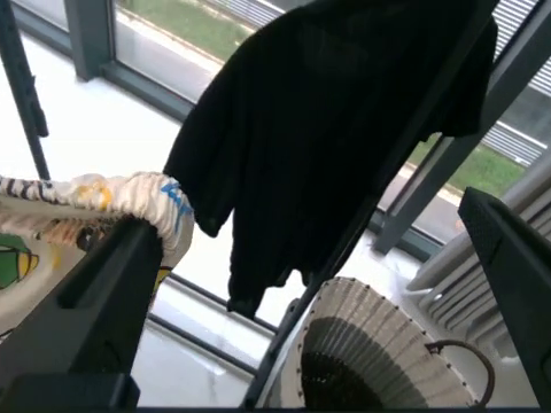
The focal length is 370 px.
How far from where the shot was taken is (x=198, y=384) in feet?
3.512

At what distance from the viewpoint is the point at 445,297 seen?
1.300 m

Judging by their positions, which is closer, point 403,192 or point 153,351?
point 153,351

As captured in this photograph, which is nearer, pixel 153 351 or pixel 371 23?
pixel 371 23

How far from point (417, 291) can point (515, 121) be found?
27.04 inches

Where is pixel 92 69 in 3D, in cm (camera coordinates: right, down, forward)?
(-82.9, -62.1, 168.7)

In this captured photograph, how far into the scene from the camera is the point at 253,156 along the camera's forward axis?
540mm

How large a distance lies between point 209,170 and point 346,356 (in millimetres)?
717

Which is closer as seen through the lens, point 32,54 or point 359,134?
point 359,134

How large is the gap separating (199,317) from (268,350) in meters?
0.243

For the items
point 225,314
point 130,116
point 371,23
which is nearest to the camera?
point 371,23

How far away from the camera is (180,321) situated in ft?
3.817

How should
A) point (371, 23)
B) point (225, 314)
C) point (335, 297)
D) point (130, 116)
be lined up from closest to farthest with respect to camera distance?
point (371, 23) < point (335, 297) < point (225, 314) < point (130, 116)

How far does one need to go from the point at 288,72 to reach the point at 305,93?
3.6cm

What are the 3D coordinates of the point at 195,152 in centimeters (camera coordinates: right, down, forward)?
(-11.2, -7.6, 52.1)

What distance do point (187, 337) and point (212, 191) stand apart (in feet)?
2.383

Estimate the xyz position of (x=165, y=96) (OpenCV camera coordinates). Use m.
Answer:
(-0.497, -0.497, 1.690)

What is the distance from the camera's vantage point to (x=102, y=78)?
1763mm

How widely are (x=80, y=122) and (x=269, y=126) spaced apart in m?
1.365

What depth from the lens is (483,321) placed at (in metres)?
1.274

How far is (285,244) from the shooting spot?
0.701 meters

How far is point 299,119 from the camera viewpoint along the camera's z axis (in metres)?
0.508

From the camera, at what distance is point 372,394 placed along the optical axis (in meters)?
0.997
